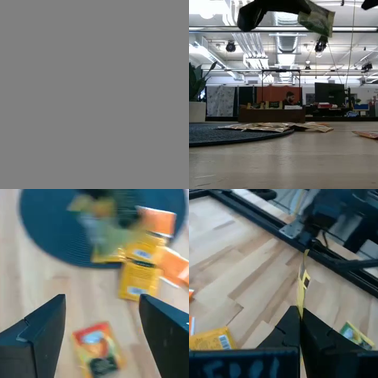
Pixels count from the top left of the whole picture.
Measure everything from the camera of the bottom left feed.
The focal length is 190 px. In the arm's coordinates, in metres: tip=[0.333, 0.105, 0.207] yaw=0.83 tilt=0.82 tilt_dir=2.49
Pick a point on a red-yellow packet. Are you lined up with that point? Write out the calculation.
Red-yellow packet: pixel (98, 347)
Spot straight below the gripper: (108, 341)
Gap right in the picture ~ -0.015 m
Gap up in the picture ~ -0.009 m
Picture right, in the arm's axes = (cos(yaw), sin(yaw)) = (cos(0.83), sin(0.83)) = (0.675, 0.738)
Picture up, in the arm's axes = (-sin(yaw), cos(yaw)) = (-0.738, 0.675)
Move = gap right * picture right + gap up * picture up = -0.015 * (0.675, 0.738) + (-0.009) * (-0.738, 0.675) = (-0.003, -0.017) m
Goal = tip + move = (0.333, 0.105) + (-0.003, -0.017) = (0.330, 0.088) m
Distance to move = sqrt((-0.003)**2 + (-0.017)**2) = 0.017 m
Lined up (within 0.02 m)? 0.017 < 0.02, so yes
